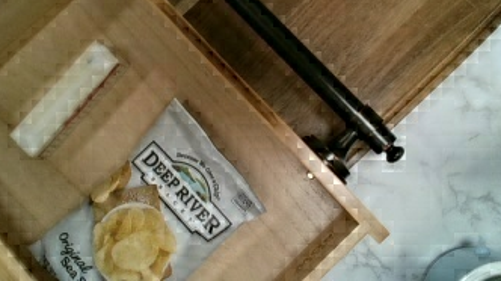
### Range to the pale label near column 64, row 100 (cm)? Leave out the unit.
41.3

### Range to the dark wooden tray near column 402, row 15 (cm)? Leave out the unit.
45.1

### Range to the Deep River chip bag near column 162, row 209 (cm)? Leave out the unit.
39.7

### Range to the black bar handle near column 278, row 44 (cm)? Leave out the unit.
38.8

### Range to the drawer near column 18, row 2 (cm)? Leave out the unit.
40.5

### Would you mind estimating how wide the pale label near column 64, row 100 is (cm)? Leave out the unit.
3.3

